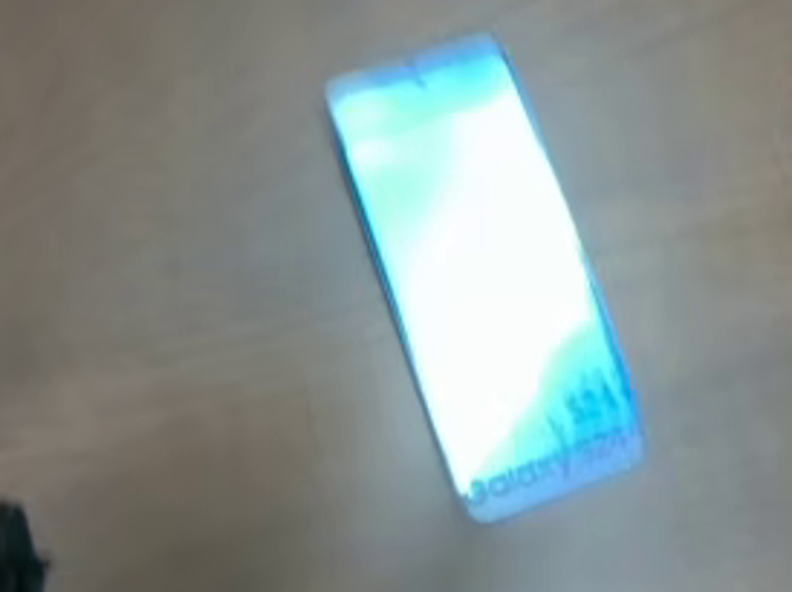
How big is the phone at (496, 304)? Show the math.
Physical size ≈ 18.1 cm
Edges: (412, 62), (563, 496)
Apparent size = √((563 - 412)² + (496 - 62)²) = 460 px
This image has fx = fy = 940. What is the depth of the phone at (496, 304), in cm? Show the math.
Depth = focal length × physical size / apparent size = 940 × 18.1 / 460 = 37.0 cm
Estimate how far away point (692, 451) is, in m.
0.364
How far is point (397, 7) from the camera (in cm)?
39.1
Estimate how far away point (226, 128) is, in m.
0.371
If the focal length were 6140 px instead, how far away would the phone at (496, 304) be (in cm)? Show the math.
Depth = focal length × physical size / apparent size = 6140 × 18.1 / 460 = 241.6 cm
